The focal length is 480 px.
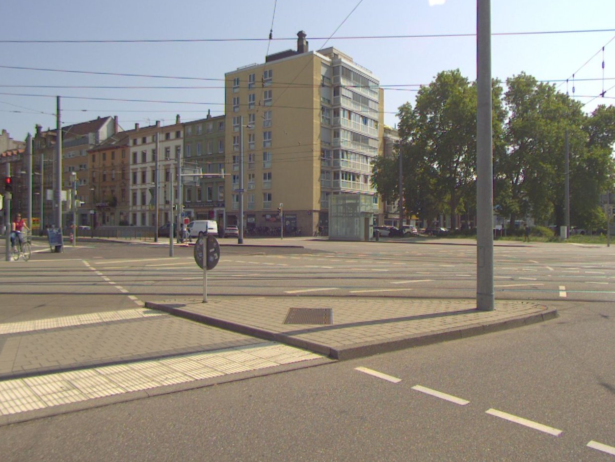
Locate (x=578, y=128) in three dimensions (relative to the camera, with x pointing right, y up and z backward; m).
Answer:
(35.67, 13.00, -64.94)

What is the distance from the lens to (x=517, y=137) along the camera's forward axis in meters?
63.4

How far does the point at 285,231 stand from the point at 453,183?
21513 millimetres

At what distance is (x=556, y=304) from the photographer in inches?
334

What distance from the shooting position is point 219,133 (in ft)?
231

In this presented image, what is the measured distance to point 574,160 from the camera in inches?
2422

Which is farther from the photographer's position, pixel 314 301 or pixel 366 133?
pixel 366 133

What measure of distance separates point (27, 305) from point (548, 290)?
9.91 metres

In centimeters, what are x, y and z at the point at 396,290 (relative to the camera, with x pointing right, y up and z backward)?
(181, -116, -995)

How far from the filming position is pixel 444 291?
1000cm

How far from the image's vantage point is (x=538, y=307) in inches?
299

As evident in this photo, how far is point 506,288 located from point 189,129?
69.7 meters

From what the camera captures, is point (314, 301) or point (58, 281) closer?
point (314, 301)

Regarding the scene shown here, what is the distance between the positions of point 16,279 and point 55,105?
52.2 feet

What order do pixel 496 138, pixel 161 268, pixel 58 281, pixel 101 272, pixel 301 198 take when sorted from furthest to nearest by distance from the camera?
pixel 301 198 → pixel 496 138 → pixel 161 268 → pixel 101 272 → pixel 58 281

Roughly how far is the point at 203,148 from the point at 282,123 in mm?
15223

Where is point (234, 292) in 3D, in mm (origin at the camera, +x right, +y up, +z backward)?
(-1448, -1156, -9454)

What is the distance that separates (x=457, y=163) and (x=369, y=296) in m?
52.8

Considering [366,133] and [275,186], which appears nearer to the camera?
[275,186]

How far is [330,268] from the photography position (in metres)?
14.7

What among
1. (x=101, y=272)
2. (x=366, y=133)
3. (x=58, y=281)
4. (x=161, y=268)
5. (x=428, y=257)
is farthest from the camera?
(x=366, y=133)

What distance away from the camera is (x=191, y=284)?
1070 centimetres

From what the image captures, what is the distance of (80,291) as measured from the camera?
965cm
